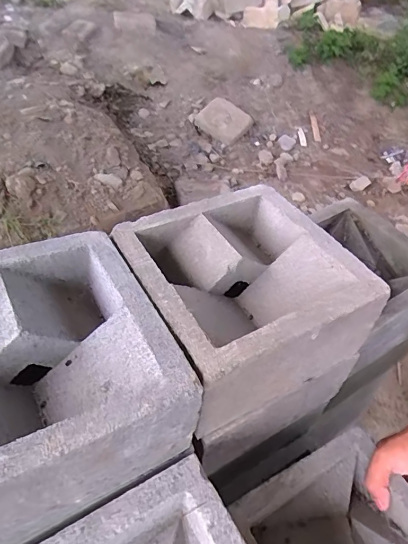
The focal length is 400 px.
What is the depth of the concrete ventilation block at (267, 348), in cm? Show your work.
Edges: (219, 195), (311, 424)
Physical size ≈ 25.8 cm
Apparent size = √((311 − 219)² + (424 − 195)²) = 247 px
Distance = focal length × physical size / apparent size = 400 × 25.8 / 247 = 41.8 cm
